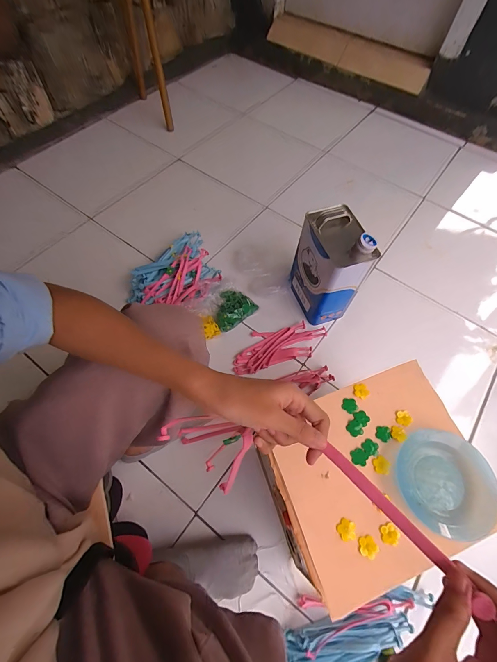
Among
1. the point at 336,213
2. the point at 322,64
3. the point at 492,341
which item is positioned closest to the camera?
the point at 336,213

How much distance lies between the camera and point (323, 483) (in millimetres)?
411

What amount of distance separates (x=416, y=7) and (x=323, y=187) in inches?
32.30

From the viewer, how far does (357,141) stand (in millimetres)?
1175

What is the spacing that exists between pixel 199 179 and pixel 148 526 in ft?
3.118

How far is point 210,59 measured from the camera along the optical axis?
1277 mm

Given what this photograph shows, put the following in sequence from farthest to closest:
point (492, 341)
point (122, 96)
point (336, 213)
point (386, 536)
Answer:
point (122, 96) → point (492, 341) → point (336, 213) → point (386, 536)

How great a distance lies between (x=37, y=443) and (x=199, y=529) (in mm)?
371

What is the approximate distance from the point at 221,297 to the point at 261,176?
677 millimetres

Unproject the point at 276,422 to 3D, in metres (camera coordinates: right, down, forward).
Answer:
(0.023, 0.076, 0.251)

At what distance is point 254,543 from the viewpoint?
564mm

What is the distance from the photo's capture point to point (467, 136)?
116.8 centimetres

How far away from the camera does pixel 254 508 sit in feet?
1.975

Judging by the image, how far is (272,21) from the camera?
1.263 m

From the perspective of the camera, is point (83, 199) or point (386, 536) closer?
point (386, 536)

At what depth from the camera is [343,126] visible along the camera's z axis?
1.207 m

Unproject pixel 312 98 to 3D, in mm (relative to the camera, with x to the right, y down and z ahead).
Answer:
(265, -961, 1248)

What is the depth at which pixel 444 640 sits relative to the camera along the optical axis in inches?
6.68

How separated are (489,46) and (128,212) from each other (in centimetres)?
131.1

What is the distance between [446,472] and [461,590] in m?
0.259

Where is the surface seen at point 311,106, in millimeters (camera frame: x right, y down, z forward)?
(256, -921, 1241)

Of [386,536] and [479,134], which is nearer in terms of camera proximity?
[386,536]

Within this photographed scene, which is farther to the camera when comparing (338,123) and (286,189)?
(338,123)
